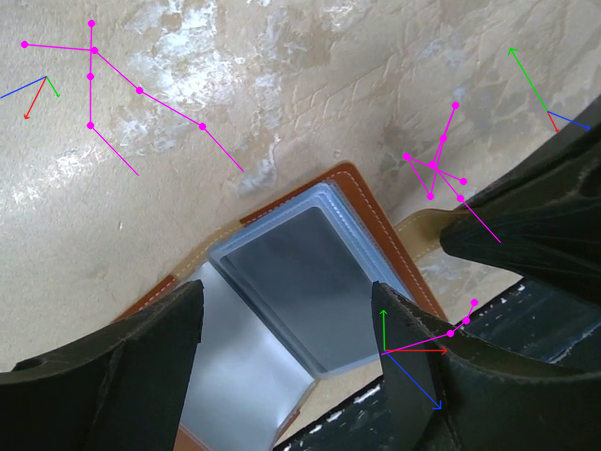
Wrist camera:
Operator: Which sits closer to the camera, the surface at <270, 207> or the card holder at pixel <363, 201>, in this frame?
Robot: card holder at pixel <363, 201>
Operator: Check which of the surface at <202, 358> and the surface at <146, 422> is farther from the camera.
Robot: surface at <202, 358>
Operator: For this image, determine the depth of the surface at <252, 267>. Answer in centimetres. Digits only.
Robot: 16.5
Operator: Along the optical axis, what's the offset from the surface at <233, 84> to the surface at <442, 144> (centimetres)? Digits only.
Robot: 3.1
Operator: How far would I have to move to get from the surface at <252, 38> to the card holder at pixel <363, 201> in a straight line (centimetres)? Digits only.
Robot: 8.5
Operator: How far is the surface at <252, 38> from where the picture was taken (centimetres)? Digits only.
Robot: 15.6
